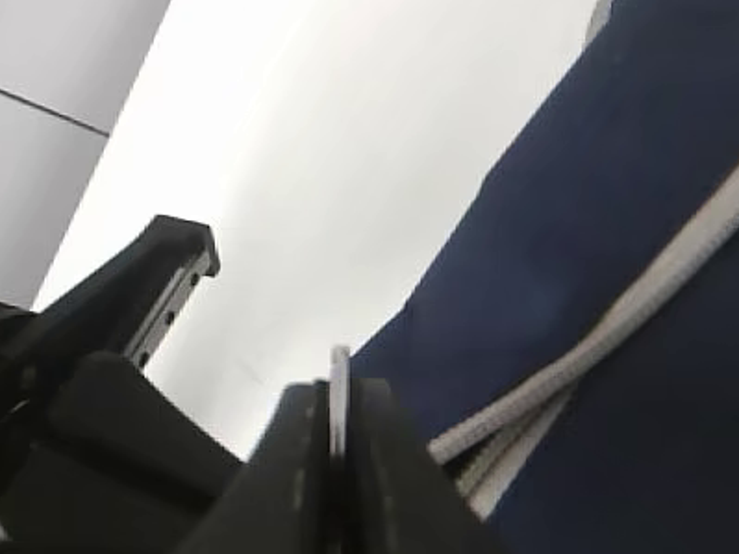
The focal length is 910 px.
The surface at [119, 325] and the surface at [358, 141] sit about fifteen inches from each other.
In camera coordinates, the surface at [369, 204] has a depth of twenty-three inches.
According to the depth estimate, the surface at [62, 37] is thirty-four inches from the camera.
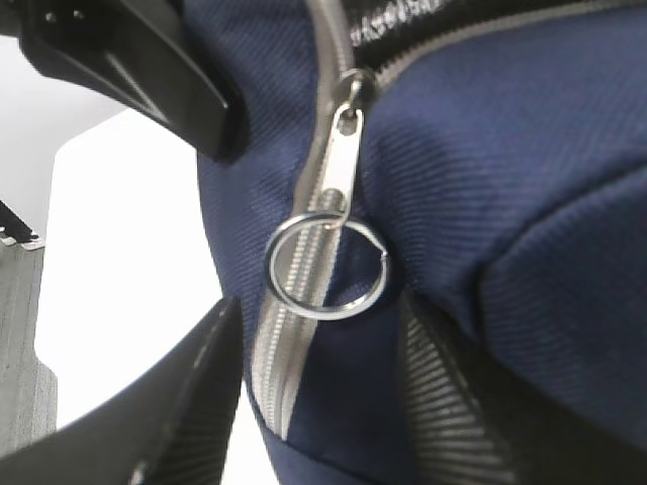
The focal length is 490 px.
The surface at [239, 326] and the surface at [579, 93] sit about three inches from each other.
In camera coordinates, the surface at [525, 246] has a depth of three inches.
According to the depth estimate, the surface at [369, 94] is five inches from the camera.
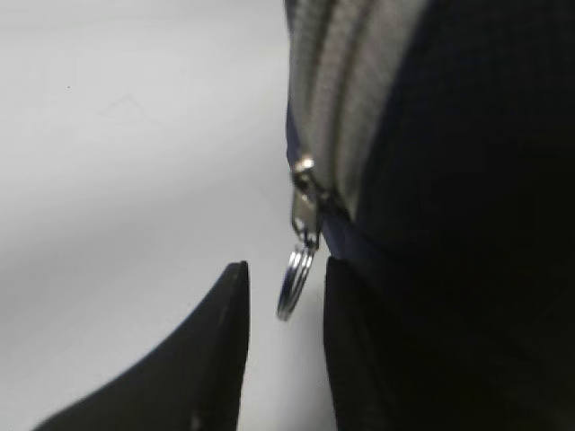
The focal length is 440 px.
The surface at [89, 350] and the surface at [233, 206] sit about three inches from each other.
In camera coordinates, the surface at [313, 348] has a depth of seven inches.
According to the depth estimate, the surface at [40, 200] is eight inches from the camera.
